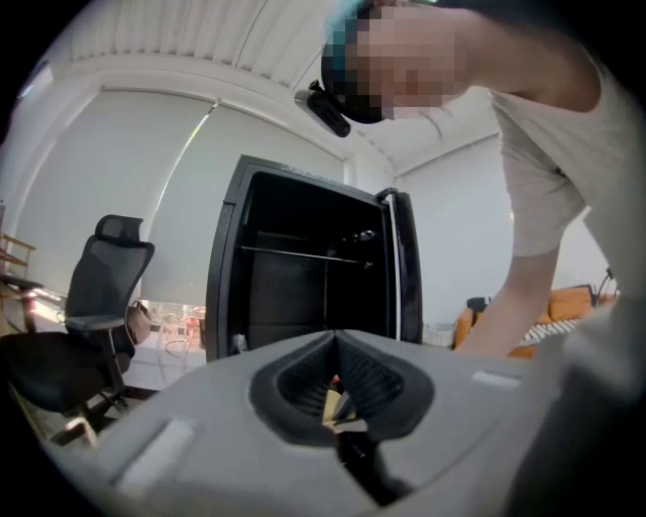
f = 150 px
* **distant one of the open mini fridge seen at (302, 272), the point at (397, 166):** The point at (397, 166).
* **line length the open mini fridge seen at (302, 272) to the point at (290, 270):** 0.05 meters.
* **deeper of the point at (419, 172) and the point at (283, 139):** The point at (419, 172).
* **deeper of the point at (213, 162) and the point at (290, 270):** The point at (213, 162).
* **sensor-to-point at (402, 184) distance:** 2.29 meters.
* **the point at (394, 179) depth from viewpoint:** 2.38 meters.
* **Distance (the point at (402, 184), the point at (397, 166)):** 0.35 meters.
